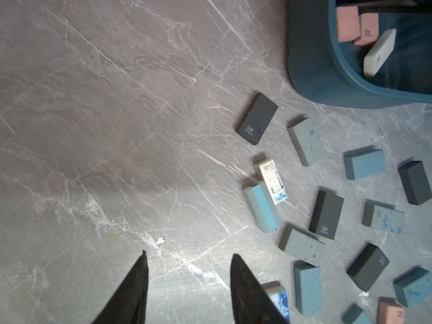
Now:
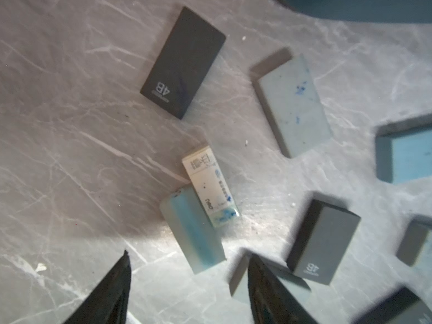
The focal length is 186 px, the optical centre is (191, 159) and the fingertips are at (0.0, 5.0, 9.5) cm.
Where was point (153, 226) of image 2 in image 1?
[235, 208]
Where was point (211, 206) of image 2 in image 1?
[273, 191]
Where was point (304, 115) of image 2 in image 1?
[314, 144]
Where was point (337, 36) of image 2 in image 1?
[322, 109]
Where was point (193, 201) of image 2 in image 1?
[264, 188]
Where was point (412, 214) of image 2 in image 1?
[365, 199]
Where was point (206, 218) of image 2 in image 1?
[270, 198]
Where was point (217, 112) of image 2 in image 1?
[271, 142]
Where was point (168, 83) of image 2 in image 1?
[253, 126]
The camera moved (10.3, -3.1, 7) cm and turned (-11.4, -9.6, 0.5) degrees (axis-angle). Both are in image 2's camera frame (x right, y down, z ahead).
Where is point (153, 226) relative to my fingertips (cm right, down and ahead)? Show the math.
In image 1: (235, 208)
Lens distortion: small
With the camera's turn undone = (235, 208) rotated by (11.4, 9.6, -0.5) degrees = (268, 171)
Parallax in x = 268 - 153 = 115 px
Pixels from centre = 268 - 191 = 77 px
Depth = (focal length * move right - pixels from centre * move ahead) / parallax = (186 * 10.3 - 77 * 7) / 115 = (1915.8 - 539) / 115 = 1376.8 / 115 = 12.0 cm
Right of the camera ≈ -2.4 cm
Down from the camera ≈ 4.0 cm
Offset = (right, down, depth) - fingertips = (-2.4, 4.0, 12.0) - (0.0, 5.0, 9.5) = (-2.4, -1.0, 2.5) cm
Would closing now pinch that exact spot? no
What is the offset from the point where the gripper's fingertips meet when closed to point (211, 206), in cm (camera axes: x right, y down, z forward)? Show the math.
In image 1: (273, 191)
Lens distortion: small
With the camera's turn undone = (273, 191) rotated by (11.4, 9.6, -0.5) degrees = (312, 154)
Parallax in x = 312 - 211 = 101 px
Pixels from centre = 312 - 191 = 121 px
Depth = (focal length * move right - pixels from centre * move ahead) / parallax = (186 * 10.3 - 121 * 7) / 101 = (1915.8 - 847) / 101 = 1068.8 / 101 = 10.6 cm
Right of the camera ≈ 1.2 cm
Down from the camera ≈ 2.5 cm
Offset = (right, down, depth) - fingertips = (1.2, 2.5, 10.6) - (0.0, 5.0, 9.5) = (1.2, -2.5, 1.1) cm
Would closing now pinch that exact spot? no
